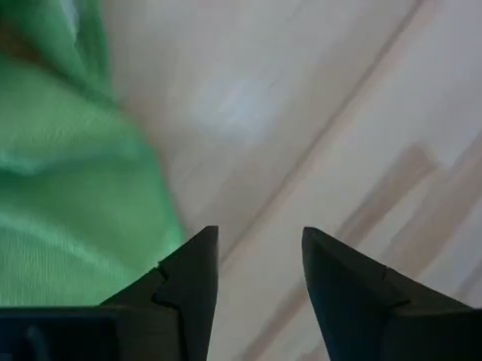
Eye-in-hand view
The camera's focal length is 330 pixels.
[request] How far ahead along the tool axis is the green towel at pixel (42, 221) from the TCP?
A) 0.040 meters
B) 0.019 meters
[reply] A)
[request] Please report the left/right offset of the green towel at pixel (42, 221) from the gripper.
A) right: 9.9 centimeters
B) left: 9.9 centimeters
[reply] B)
